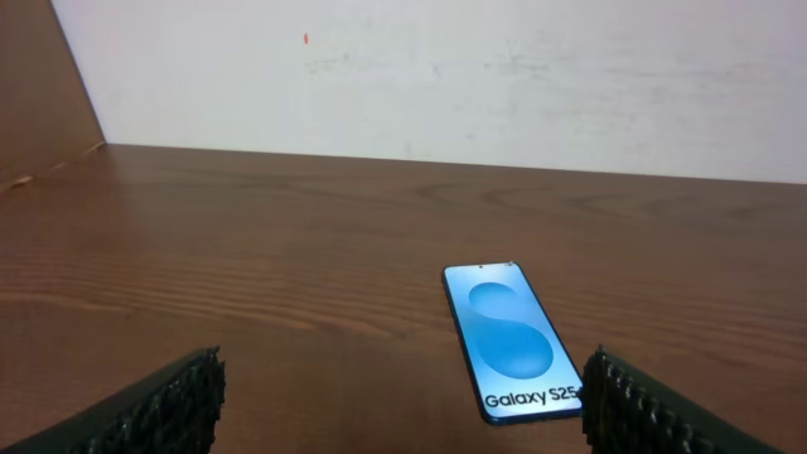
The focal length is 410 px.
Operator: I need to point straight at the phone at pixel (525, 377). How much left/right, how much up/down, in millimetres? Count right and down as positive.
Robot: +83, +147
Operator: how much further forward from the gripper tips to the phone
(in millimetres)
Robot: 140
